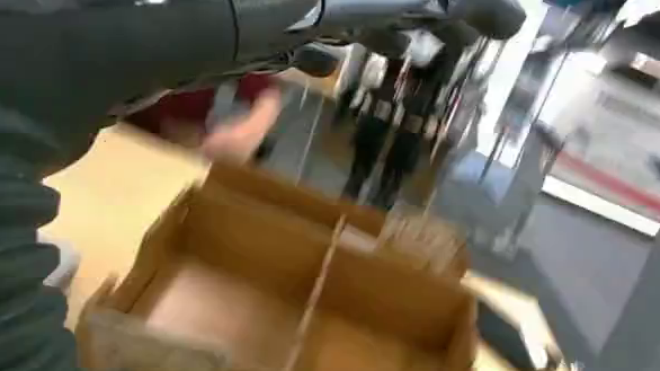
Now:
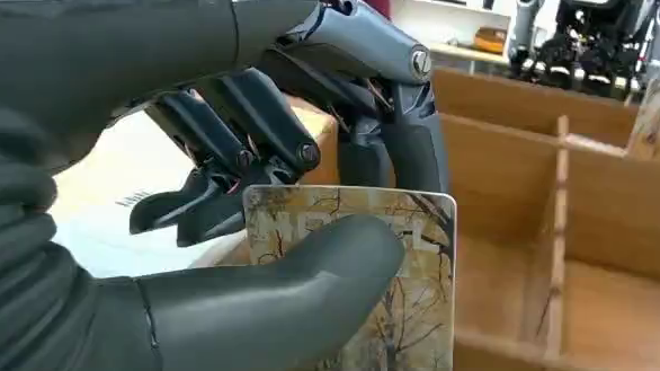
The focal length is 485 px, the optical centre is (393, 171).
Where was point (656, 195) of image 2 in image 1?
[386, 281]
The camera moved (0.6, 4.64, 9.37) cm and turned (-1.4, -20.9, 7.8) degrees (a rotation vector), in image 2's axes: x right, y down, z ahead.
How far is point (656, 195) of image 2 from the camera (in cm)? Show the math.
In image 1: (386, 281)
Lens distortion: small
Corrected for the turn = (386, 281) rotated by (1.4, 20.9, -7.8) degrees = (585, 263)
Parallax in x = 585 - 656 = -71 px
Pixels from centre = 585 - 393 = 192 px
Depth = (focal length · move right - pixels from centre · move ahead) / parallax = (485 · 0.6 - 192 · 9.37) / (-71) = (291 - 1799.04) / (-71) = -1508.04 / (-71) = 21.2 cm
